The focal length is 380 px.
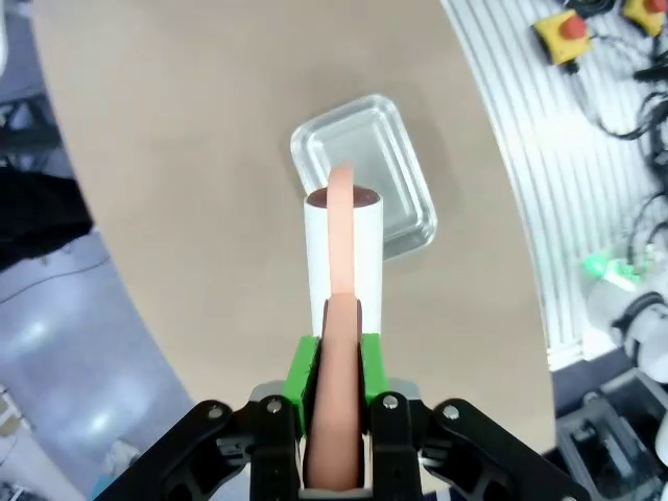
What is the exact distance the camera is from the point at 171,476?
0.264 ft

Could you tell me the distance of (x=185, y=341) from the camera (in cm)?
57.9

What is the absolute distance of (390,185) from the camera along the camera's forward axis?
0.476 m

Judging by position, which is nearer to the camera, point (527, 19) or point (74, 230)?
point (527, 19)

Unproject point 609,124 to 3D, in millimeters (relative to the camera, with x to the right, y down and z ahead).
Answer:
(509, -243, 540)

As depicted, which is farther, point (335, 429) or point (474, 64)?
point (474, 64)

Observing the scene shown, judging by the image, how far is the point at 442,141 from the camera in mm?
454

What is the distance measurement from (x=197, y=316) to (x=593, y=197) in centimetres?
72.6

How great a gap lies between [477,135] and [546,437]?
564 mm

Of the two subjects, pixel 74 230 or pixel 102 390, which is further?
pixel 102 390

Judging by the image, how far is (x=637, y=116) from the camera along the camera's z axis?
52.5cm

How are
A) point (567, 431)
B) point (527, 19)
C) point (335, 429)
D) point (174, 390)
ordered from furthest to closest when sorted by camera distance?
point (174, 390)
point (567, 431)
point (527, 19)
point (335, 429)

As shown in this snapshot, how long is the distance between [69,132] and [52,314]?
1691 millimetres

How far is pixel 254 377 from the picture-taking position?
0.586 m

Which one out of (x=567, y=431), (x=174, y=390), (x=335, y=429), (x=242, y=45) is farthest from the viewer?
(x=174, y=390)

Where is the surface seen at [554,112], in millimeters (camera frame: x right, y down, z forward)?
(387, -252, 552)

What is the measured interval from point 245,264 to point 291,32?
0.323 m

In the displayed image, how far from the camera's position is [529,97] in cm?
55.1

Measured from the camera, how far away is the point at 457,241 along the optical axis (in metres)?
0.491

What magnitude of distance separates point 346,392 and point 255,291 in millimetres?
436

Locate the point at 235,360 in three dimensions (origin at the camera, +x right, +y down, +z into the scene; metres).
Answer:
(-0.157, 0.167, 0.579)

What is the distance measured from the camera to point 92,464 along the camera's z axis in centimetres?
203.9

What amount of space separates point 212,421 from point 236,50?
1.566ft
